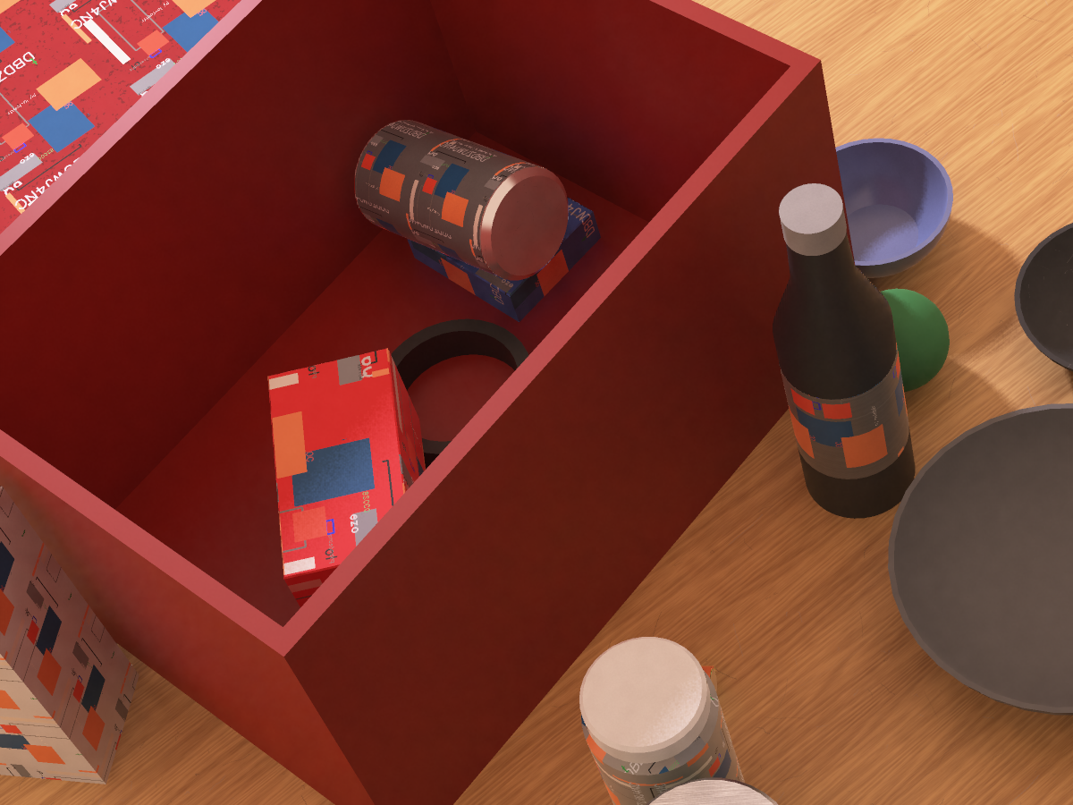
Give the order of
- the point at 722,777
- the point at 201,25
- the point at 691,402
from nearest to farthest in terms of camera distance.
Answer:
the point at 722,777 → the point at 691,402 → the point at 201,25

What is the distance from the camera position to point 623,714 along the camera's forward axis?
111.1 centimetres

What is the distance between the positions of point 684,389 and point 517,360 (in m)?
0.158

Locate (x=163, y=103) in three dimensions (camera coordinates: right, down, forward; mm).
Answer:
(-198, -158, 1288)

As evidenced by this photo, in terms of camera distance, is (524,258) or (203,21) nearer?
(524,258)

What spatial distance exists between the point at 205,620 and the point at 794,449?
0.370 meters

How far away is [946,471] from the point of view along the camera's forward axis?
1268 mm

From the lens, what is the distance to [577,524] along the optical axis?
122.9 cm

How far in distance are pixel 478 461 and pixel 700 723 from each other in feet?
0.516

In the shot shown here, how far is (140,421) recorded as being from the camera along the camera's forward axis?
1.394m

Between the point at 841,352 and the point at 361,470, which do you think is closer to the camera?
the point at 841,352

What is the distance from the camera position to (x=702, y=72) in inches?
50.04

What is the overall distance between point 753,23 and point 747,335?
32.0cm

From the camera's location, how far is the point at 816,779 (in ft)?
4.032

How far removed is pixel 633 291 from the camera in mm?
1166

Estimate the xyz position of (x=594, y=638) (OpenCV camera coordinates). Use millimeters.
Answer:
(31, 126, 1302)

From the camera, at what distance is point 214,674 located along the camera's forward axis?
1229 millimetres
